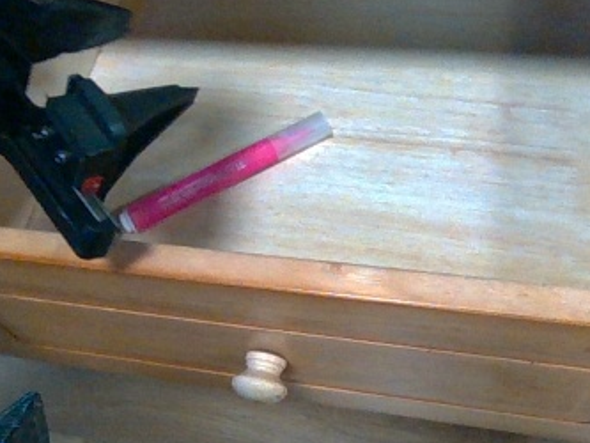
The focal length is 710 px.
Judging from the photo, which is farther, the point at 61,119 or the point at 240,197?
the point at 240,197

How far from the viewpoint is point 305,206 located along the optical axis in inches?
15.48

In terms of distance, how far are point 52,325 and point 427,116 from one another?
238 mm

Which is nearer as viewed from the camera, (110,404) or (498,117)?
(498,117)

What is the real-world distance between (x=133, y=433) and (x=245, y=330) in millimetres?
395

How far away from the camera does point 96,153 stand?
23.9 cm

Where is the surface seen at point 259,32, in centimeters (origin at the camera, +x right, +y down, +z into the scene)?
(-2.3, -12.2, 46.3)

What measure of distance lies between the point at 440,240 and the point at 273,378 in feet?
0.406

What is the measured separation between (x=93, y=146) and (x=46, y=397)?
49.7 centimetres

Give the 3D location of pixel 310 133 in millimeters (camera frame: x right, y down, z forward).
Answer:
(9, -51, 416)

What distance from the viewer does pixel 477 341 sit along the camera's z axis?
10.17 inches

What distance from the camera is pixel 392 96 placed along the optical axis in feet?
1.393

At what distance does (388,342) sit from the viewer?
0.904ft

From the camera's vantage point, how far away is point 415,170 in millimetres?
397

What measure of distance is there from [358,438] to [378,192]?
299mm

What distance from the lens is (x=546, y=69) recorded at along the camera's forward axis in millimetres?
420

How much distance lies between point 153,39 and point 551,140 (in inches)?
10.18

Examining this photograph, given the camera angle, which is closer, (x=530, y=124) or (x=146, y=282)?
(x=146, y=282)

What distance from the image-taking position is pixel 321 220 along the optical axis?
388 mm

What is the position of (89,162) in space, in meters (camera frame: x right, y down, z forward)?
(-0.070, -0.020, 0.239)

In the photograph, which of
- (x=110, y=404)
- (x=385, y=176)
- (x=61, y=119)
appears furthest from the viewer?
(x=110, y=404)

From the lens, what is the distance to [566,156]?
38.9cm

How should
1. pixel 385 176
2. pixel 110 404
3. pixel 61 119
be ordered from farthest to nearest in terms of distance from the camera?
pixel 110 404
pixel 385 176
pixel 61 119
